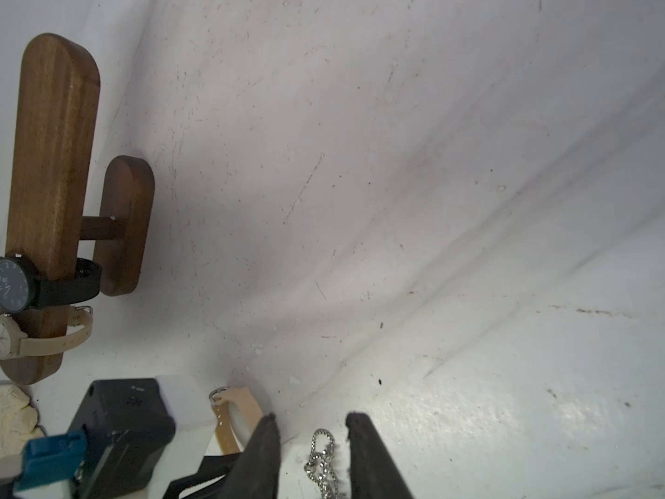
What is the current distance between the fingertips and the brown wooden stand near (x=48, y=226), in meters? 0.246m
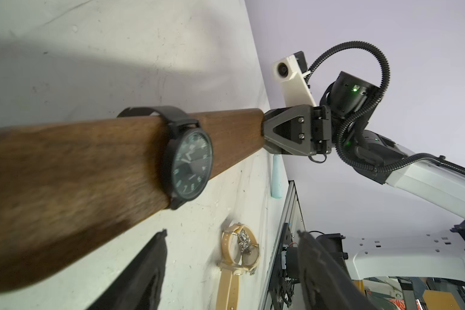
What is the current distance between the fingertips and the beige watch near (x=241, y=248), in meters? 0.272m
